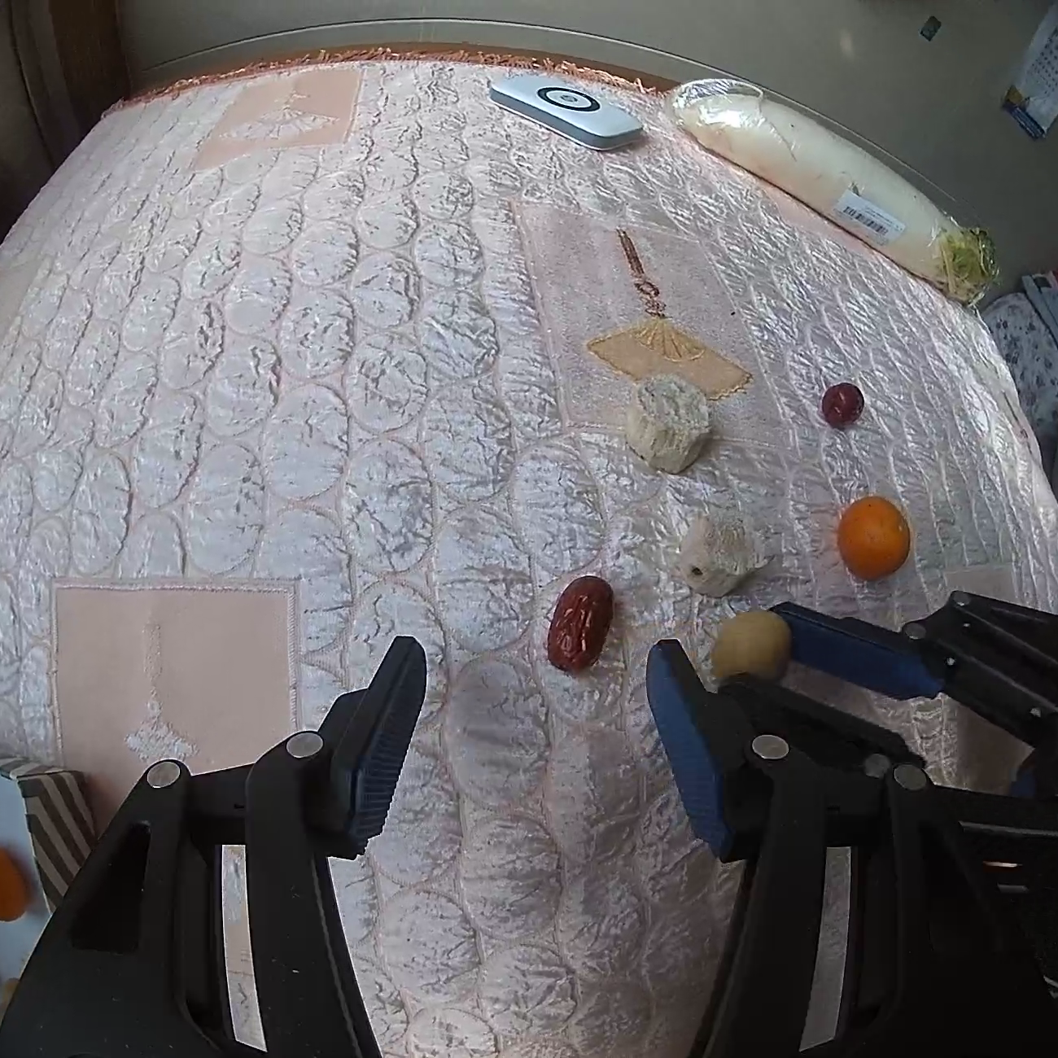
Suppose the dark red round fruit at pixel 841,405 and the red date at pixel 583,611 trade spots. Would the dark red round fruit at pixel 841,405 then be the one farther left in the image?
Yes
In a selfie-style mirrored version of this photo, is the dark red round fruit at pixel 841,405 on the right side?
No
